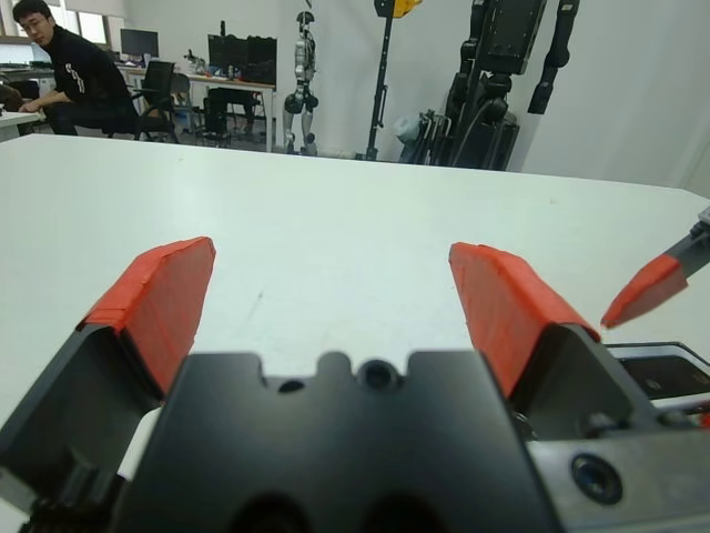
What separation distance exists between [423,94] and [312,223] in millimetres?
3699

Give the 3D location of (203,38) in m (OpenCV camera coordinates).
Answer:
(-1.497, -2.766, 3.807)

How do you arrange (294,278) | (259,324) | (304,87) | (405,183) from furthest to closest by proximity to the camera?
(304,87) → (405,183) → (294,278) → (259,324)

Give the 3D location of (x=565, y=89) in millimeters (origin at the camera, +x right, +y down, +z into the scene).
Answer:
(1919, -1573, 2733)

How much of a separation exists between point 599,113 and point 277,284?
143.58 inches

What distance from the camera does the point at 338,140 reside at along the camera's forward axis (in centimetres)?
387.5

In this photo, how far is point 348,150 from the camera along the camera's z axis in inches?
152.53

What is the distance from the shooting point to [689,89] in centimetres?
254.8

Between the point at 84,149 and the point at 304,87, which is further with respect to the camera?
the point at 304,87

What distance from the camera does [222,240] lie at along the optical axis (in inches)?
12.76

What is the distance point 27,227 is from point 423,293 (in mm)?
373

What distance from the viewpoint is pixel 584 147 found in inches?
113.62

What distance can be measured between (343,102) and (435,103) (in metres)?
0.98

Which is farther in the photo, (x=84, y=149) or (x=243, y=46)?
(x=243, y=46)

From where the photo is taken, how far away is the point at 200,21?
3736mm

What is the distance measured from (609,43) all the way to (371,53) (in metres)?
2.05

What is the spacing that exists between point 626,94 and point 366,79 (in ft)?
7.58

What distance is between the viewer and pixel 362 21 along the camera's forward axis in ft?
10.83

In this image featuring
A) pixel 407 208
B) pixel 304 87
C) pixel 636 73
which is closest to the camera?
pixel 407 208

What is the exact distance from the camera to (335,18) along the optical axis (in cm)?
333.1

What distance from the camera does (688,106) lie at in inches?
102.47

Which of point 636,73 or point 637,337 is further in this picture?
point 636,73

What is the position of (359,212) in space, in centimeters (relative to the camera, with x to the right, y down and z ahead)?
(3.3, -8.5, 42.4)
